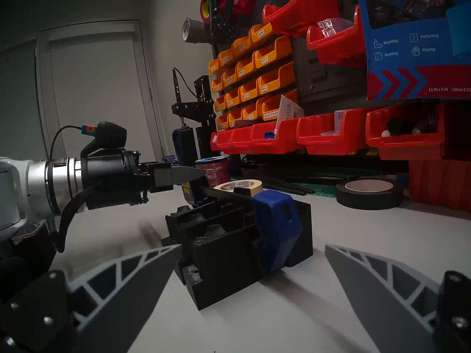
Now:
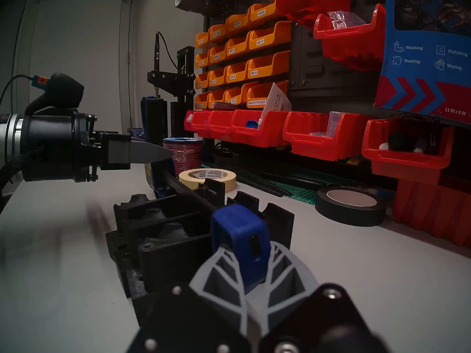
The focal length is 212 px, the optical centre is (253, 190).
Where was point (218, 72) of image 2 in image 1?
[233, 93]
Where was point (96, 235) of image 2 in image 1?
[151, 245]
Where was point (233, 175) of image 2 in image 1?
[260, 183]
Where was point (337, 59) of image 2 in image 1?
[333, 63]
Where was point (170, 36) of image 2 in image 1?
[185, 69]
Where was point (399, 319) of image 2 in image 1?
hidden
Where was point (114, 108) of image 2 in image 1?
[145, 141]
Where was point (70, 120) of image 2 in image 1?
[120, 157]
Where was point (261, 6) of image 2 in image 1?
[259, 27]
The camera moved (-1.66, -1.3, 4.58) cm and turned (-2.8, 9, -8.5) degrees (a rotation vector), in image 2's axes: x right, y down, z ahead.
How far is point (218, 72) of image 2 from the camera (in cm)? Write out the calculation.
In image 1: (233, 93)
Lens distortion: too large to triangulate
Depth by eye: about 69.1 cm
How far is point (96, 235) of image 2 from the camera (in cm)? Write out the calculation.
In image 1: (151, 245)
Lens distortion: too large to triangulate
Depth by eye: about 23.6 cm
